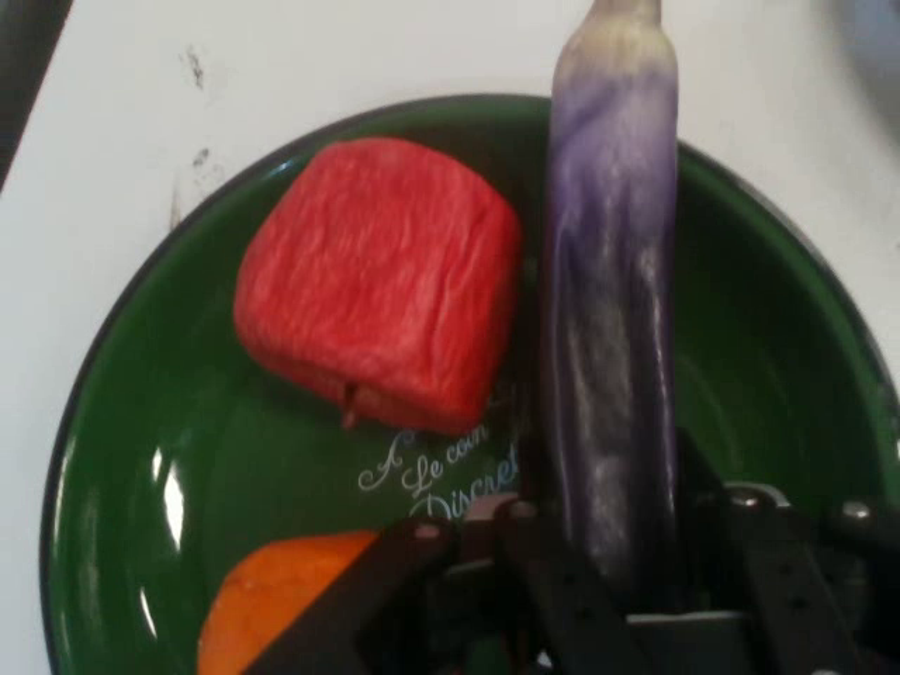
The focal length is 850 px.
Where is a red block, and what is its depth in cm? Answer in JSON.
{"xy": [377, 281], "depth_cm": 19.7}
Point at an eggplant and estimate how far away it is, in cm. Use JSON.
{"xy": [609, 350], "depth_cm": 16.0}
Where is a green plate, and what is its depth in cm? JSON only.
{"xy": [127, 466], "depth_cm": 25.5}
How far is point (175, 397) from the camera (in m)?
0.261
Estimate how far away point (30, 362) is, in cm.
29.0
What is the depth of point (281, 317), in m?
0.198
